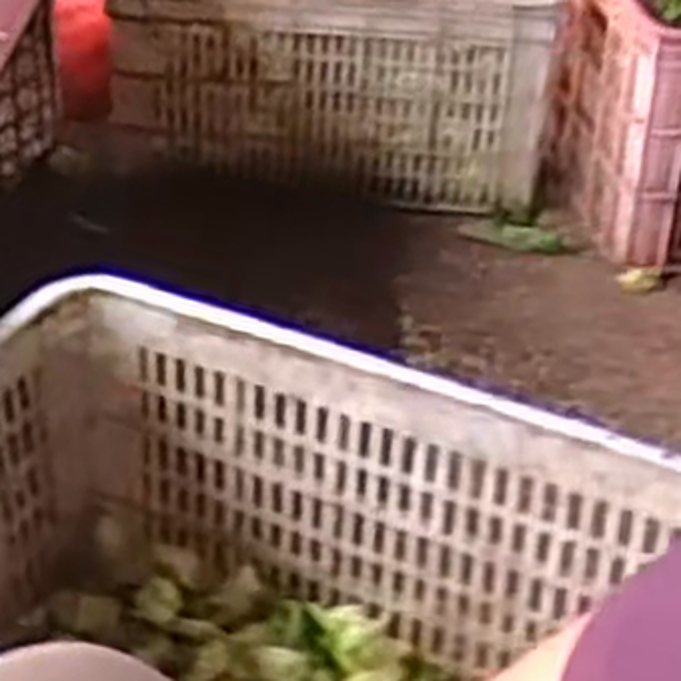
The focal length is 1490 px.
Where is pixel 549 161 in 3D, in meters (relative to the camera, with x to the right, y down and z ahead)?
(0.238, -0.205, 1.719)

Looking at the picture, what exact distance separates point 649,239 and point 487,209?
0.638 ft

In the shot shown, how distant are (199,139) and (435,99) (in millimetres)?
276

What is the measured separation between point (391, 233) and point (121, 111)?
34.6 cm

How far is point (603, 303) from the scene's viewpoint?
1561mm

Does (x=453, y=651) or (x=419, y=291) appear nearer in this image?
(x=453, y=651)

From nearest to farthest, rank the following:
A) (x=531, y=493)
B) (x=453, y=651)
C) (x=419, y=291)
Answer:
(x=531, y=493), (x=453, y=651), (x=419, y=291)

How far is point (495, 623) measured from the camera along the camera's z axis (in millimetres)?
1042

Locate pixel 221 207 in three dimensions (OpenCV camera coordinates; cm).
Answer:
(-13.0, -14.5, 161.3)

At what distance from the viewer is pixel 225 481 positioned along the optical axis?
1.084 m

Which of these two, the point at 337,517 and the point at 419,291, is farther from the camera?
the point at 419,291

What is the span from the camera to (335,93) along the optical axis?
161.5 centimetres

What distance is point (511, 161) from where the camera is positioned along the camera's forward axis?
163.0 cm

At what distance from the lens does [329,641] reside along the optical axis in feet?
3.450

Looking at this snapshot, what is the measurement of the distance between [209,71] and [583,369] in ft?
1.725

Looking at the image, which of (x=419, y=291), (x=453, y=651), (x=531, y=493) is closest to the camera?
(x=531, y=493)

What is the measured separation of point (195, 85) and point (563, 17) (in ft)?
1.331

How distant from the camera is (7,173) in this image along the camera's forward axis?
1661 millimetres

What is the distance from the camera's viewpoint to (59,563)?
1108mm

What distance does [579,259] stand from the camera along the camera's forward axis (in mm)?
1618

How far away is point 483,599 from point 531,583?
42 millimetres

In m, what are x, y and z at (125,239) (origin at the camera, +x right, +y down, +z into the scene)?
(-0.235, -0.110, 1.609)
